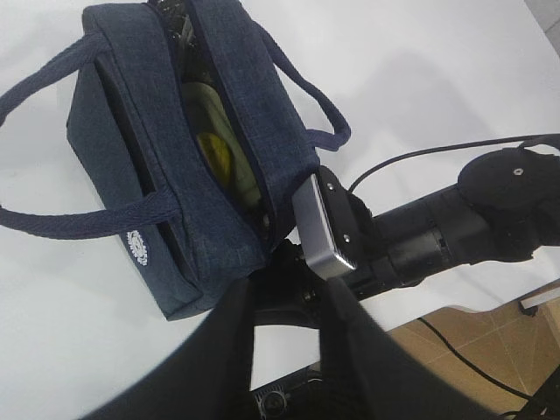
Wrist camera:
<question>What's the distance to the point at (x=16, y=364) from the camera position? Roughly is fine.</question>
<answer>361 mm</answer>
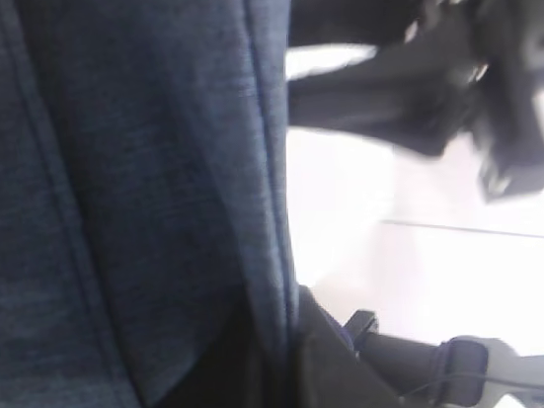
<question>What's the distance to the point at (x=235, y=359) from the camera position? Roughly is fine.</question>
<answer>84 mm</answer>
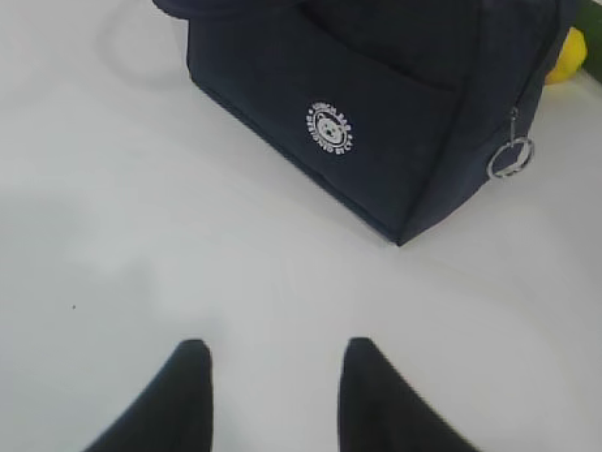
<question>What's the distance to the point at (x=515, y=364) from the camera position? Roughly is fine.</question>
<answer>364 mm</answer>
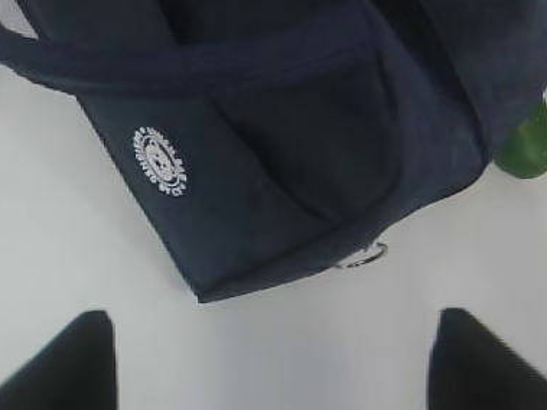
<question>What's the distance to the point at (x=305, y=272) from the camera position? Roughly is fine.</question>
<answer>304 mm</answer>
